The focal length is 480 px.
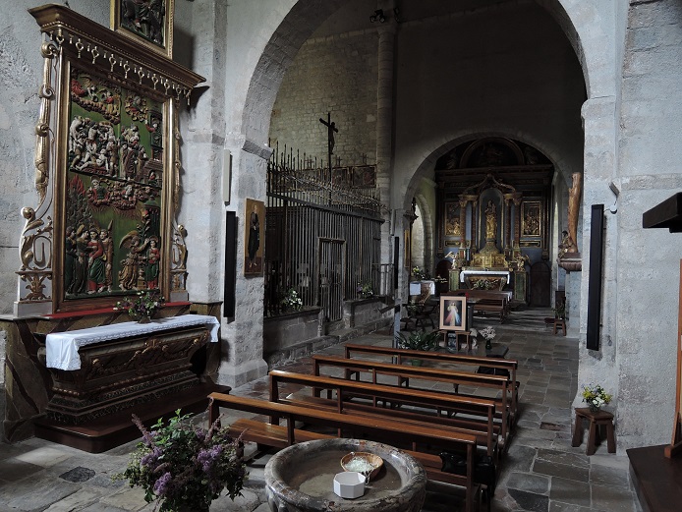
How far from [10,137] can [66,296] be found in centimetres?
157

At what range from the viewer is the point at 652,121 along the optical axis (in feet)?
13.4

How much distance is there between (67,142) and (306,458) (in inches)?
156

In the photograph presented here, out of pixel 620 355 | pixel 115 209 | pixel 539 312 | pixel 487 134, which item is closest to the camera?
pixel 620 355

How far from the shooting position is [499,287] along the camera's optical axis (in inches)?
690

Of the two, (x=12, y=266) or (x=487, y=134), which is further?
(x=487, y=134)

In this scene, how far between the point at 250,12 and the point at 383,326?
312 inches

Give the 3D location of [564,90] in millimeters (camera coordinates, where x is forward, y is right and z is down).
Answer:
(11750, 5466, -4036)

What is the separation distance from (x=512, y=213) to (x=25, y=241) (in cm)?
1727

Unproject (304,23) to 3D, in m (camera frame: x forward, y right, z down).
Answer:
(6.71, -0.51, -3.25)

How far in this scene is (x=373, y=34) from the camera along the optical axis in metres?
14.4

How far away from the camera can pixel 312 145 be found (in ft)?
50.1

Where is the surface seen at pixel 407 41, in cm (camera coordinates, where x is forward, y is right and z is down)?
(1374, 190, -613)

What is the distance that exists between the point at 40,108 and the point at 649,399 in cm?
603

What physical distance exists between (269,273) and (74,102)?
439 centimetres

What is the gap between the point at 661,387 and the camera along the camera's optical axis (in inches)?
158

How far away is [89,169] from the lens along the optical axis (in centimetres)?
499

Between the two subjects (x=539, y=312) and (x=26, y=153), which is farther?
(x=539, y=312)

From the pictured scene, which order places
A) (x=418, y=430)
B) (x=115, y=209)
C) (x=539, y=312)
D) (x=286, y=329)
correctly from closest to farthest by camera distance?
(x=418, y=430)
(x=115, y=209)
(x=286, y=329)
(x=539, y=312)

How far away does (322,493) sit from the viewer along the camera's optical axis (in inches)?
89.8

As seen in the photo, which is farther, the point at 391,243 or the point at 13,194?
the point at 391,243

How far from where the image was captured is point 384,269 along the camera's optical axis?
12.9 metres

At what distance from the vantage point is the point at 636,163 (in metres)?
4.12
